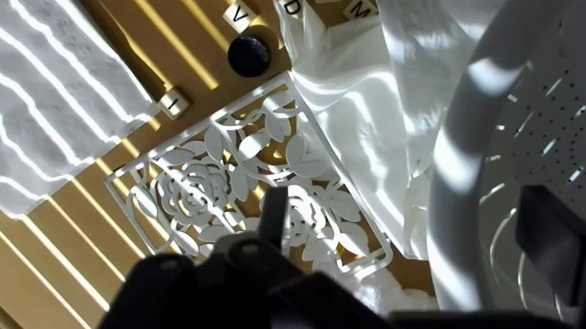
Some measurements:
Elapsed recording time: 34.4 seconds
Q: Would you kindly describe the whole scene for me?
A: A white cut-out panel with flowers and leaves lies on a brown surface, with white cloth or sheeting around it and a perforated white item on the right. A few letter cubes and a round dark object sit near the top, and bright stripes of light fall across everything. Dark gripper parts are visible at the bottom.
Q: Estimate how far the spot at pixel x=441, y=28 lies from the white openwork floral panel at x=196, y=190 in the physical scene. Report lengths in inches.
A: 7.8
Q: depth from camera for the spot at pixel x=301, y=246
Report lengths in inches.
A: 14.3
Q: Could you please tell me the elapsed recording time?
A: 34.4 seconds
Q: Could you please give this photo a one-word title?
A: Sunstripes
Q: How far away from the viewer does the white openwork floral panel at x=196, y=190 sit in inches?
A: 13.8
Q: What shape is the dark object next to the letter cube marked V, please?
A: Round, like a disc
